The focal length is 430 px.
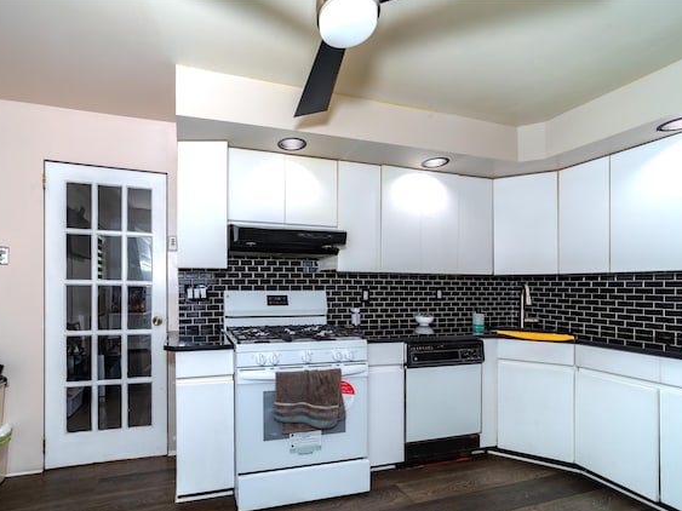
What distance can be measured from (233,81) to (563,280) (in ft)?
9.51

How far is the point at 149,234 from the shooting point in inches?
124

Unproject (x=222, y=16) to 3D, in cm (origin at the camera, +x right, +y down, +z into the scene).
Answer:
(-51, -104, 186)

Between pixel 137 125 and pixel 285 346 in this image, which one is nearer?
pixel 285 346

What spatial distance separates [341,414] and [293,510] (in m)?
0.57

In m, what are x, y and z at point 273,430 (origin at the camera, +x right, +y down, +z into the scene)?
(-0.39, 1.01, 2.47)

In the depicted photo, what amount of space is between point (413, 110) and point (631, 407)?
2.23m

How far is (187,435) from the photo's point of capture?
243cm

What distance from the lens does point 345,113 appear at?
102 inches

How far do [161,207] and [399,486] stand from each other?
8.26ft

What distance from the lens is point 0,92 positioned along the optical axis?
2.68m

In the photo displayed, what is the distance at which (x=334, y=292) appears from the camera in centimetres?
333

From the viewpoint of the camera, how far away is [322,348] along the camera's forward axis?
8.53 ft

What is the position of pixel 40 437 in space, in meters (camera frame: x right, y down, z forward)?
(-1.97, 1.20, 2.84)

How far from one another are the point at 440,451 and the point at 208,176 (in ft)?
7.94

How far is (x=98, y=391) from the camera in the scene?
3023 mm

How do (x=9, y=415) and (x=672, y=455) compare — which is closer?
(x=672, y=455)

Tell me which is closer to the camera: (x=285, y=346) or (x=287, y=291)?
(x=285, y=346)

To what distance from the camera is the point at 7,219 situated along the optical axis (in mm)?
2806

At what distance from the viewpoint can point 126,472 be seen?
9.30 feet

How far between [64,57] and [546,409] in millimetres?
3585
